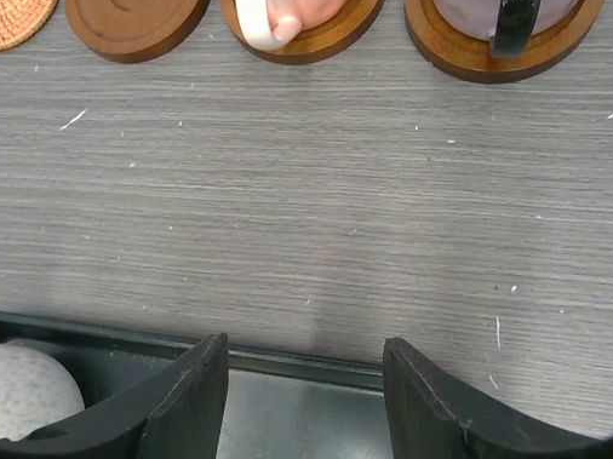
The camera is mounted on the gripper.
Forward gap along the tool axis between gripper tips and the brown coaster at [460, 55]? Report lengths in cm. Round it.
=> 19
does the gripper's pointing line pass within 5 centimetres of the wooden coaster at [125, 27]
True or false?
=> False
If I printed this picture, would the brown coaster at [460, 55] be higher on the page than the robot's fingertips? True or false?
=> True
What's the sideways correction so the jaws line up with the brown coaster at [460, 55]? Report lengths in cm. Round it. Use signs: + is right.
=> 9
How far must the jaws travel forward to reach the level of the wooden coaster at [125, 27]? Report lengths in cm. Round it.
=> 26
